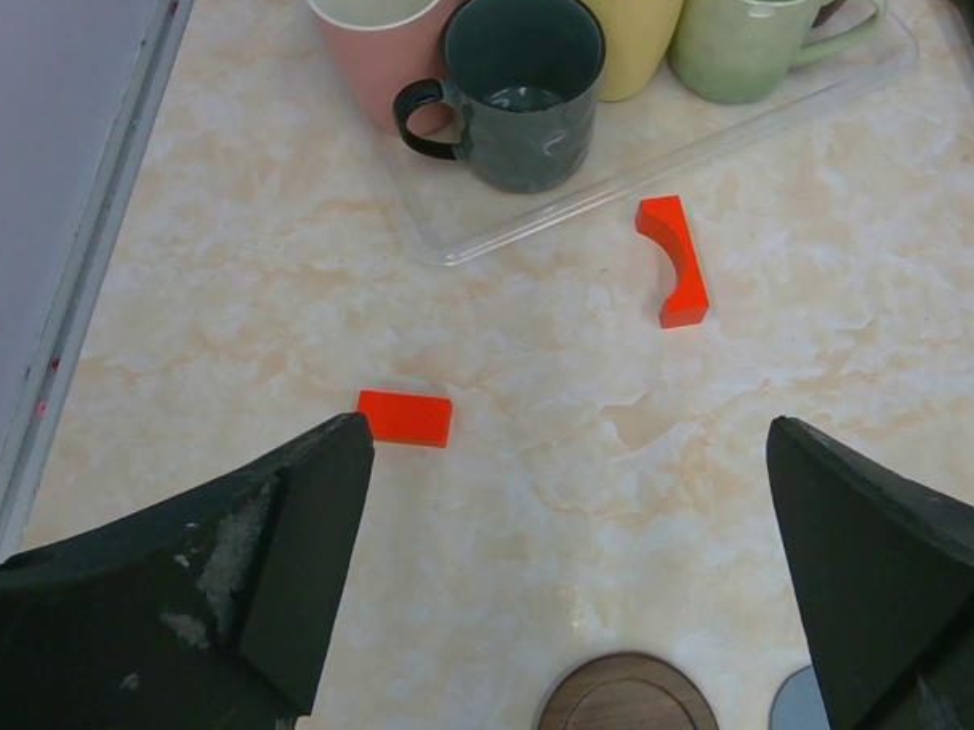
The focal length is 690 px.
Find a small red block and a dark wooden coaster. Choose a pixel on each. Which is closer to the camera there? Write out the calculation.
Small red block: pixel (409, 417), depth: about 37.7 cm
Dark wooden coaster: pixel (625, 690), depth: about 33.5 cm
Comparison: 33.5 < 37.7
Answer: dark wooden coaster
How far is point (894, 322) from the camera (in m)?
0.418
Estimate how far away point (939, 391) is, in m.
0.402
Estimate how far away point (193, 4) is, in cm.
50.0
